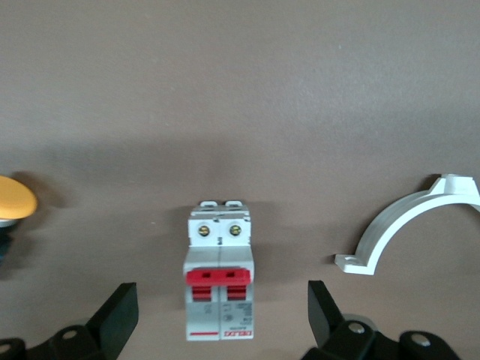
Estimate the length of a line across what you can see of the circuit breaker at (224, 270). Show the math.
Physical size ≈ 3.5 cm
Edges: (183, 270), (253, 270)
Apparent size = 253 − 183 = 70 px
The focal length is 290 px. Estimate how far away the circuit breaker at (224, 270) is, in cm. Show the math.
Distance = focal length × physical size ÷ apparent size = 290 × 3.5 ÷ 70 = 14.5 cm
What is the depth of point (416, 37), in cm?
19.1
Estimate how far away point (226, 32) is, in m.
0.186
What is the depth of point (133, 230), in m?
0.206
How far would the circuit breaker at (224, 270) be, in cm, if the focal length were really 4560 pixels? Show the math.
Distance = focal length × physical size ÷ apparent size = 4560 × 3.5 ÷ 70 = 228.0 cm
